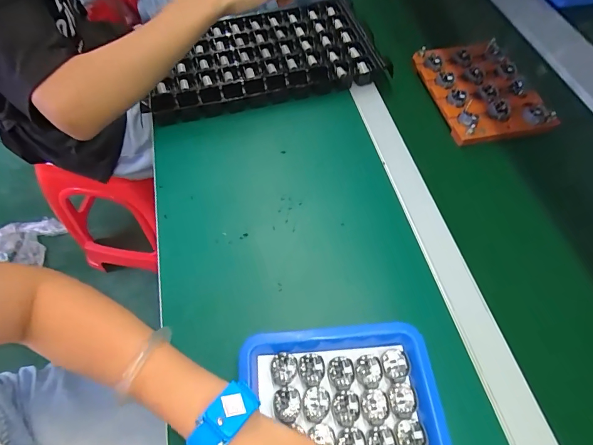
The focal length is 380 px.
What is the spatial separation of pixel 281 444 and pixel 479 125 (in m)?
0.463

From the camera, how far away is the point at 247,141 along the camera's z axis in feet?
1.644

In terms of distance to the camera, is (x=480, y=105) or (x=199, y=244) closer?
(x=199, y=244)

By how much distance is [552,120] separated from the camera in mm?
535

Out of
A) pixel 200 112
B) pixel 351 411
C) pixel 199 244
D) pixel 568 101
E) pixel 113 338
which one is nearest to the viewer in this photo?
pixel 113 338

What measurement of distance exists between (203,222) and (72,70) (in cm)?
22.2

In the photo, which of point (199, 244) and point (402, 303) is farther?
point (402, 303)

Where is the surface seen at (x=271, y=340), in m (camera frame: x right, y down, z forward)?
(-0.025, 0.111, 0.369)

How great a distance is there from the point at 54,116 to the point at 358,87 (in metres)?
0.407

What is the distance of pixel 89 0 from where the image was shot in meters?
1.059

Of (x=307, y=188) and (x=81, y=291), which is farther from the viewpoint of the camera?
(x=307, y=188)

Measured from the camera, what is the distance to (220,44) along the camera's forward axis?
58.5 centimetres

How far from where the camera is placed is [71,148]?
67.2 cm

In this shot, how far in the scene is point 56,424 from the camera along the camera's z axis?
417mm

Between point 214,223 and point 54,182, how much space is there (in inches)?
23.50

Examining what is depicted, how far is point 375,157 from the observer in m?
0.555

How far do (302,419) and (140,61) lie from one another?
0.421m

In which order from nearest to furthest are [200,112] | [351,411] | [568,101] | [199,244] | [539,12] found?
[351,411] → [199,244] → [200,112] → [539,12] → [568,101]

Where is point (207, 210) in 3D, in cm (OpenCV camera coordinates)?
(-10.6, -1.4, 45.3)

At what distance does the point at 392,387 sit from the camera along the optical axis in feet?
1.188

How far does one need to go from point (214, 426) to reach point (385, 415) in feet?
0.526

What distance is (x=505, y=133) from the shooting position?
53.3 cm

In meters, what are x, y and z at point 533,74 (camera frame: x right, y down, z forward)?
(0.848, -0.530, 1.377)
